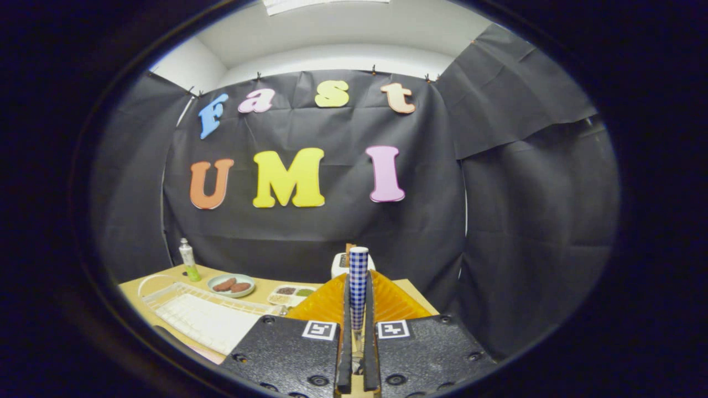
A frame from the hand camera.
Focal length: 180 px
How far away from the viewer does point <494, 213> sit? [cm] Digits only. 63.7
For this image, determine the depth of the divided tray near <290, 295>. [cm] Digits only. 50.3
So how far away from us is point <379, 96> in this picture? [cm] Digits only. 88.4
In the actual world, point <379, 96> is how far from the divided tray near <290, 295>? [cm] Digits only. 122.3
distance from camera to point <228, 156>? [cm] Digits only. 74.1
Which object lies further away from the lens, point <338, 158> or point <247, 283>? point <338, 158>
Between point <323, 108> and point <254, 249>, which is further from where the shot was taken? point <323, 108>
